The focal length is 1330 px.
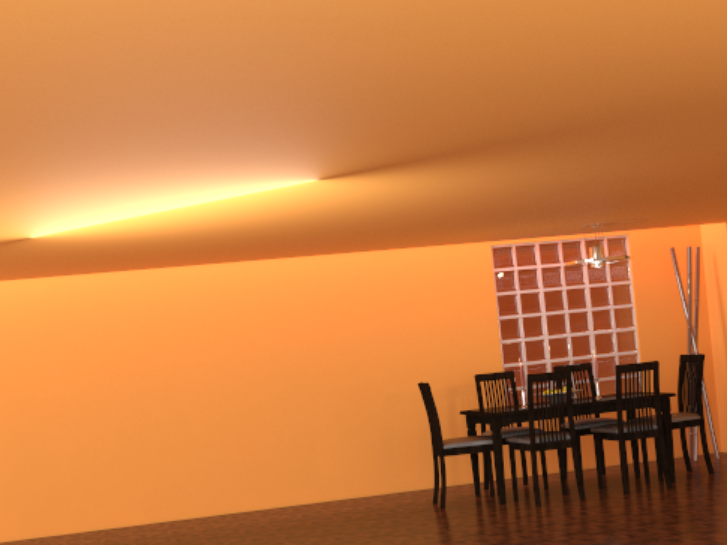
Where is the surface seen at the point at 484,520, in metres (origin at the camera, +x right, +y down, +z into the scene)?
(0.70, 1.43, 7.55)

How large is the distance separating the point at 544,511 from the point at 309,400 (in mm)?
2301

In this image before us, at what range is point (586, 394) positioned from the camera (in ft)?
30.3

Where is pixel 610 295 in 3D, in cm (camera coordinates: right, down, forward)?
(185, 17, 989)

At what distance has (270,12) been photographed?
2.62 m

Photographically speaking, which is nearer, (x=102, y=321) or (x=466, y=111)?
(x=466, y=111)

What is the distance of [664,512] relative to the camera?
280 inches

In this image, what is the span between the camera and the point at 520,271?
9.78 m

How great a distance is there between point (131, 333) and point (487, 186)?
4010mm

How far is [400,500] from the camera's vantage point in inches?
352

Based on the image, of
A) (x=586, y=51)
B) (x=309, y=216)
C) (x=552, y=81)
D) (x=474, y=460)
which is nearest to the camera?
(x=586, y=51)

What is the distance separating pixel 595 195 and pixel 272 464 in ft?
11.8

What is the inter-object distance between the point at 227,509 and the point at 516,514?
2426 millimetres

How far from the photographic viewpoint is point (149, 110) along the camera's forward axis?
3476 mm

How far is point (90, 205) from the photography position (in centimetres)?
530

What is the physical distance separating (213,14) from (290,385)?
690 cm

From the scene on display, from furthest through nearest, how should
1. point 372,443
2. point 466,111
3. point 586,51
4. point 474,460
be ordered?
point 372,443 > point 474,460 > point 466,111 > point 586,51

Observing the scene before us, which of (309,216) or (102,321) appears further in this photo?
(102,321)

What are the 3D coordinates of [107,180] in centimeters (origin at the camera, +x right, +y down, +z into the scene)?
(-88, -31, 465)

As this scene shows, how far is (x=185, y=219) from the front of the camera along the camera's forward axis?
20.0 ft

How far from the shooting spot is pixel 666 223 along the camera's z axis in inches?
362

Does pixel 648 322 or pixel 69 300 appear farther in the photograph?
pixel 648 322

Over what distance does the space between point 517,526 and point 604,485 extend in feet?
5.24
